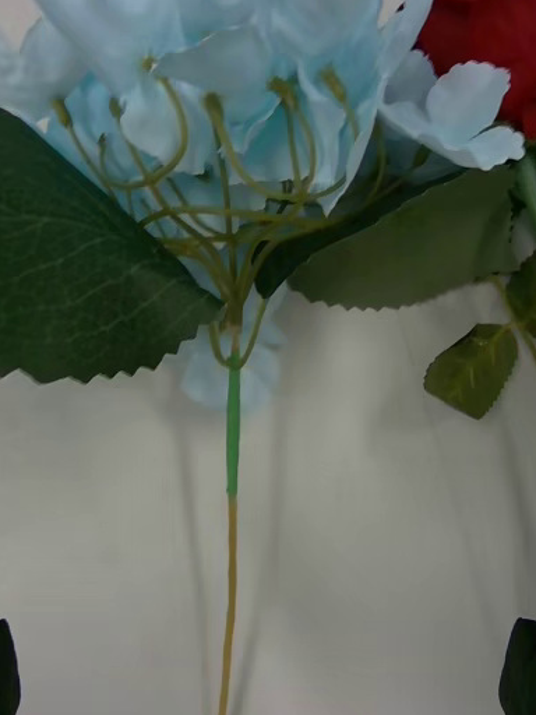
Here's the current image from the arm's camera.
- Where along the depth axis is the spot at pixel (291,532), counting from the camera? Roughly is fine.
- Roughly 21cm from the viewpoint.
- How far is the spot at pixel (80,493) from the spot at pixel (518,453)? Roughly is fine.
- Roughly 17cm.
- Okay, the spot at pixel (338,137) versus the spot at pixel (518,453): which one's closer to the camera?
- The spot at pixel (338,137), it seems.
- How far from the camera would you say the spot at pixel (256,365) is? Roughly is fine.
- 22cm or so.
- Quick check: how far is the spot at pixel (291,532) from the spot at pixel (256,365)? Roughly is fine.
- The distance is about 7cm.
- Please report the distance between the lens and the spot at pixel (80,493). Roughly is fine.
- 21cm, roughly.
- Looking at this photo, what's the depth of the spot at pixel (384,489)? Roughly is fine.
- The depth is 22cm.
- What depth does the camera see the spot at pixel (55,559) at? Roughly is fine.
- Maybe 20cm.
